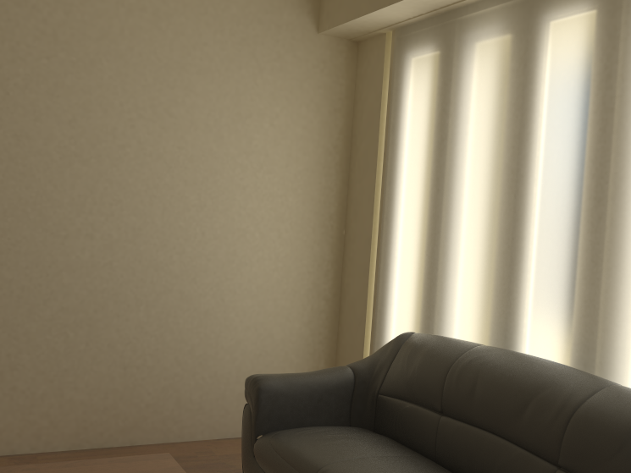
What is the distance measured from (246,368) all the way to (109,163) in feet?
5.02

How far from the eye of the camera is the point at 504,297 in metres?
3.57

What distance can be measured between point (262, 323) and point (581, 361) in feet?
7.14

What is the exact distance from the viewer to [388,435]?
141 inches

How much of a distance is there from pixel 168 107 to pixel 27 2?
937mm

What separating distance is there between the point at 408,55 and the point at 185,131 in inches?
55.0

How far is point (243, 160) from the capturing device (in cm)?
465

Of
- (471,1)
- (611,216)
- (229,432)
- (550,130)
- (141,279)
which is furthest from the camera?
(229,432)

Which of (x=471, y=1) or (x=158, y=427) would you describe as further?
(x=158, y=427)

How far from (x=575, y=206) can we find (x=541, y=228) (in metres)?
0.22

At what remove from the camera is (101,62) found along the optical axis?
4219 millimetres

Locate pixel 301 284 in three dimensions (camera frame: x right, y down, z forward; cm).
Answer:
(-9, 31, 488)

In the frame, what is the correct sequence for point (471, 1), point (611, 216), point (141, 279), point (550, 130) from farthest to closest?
point (141, 279)
point (471, 1)
point (550, 130)
point (611, 216)

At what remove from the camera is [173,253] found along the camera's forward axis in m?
4.48

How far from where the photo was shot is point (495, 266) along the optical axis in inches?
143

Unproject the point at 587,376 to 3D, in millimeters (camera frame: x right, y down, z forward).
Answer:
(1004, 519, 2804)

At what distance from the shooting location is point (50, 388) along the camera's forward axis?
421 centimetres

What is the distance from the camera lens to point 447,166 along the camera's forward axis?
13.1ft

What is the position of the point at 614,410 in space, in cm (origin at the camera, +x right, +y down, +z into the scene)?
(101, 59, 256)

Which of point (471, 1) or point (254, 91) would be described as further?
point (254, 91)

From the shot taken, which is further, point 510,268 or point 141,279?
point 141,279

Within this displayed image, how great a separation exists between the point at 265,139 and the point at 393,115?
2.68 feet

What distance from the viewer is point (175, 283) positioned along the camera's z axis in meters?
4.50
